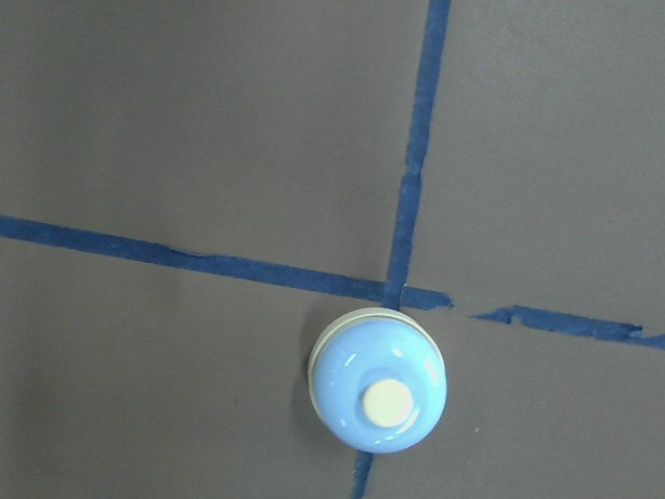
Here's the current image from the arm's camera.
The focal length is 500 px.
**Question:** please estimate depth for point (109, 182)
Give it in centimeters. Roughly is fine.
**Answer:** I'd say 23 cm.

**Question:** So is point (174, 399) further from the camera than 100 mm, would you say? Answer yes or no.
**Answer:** yes

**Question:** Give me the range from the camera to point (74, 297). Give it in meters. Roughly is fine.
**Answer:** I'd estimate 0.24 m.

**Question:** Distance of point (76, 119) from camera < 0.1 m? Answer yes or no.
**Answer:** no

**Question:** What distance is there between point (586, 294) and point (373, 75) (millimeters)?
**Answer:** About 148 mm.

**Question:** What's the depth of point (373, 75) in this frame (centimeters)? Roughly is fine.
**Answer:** 24 cm, roughly.

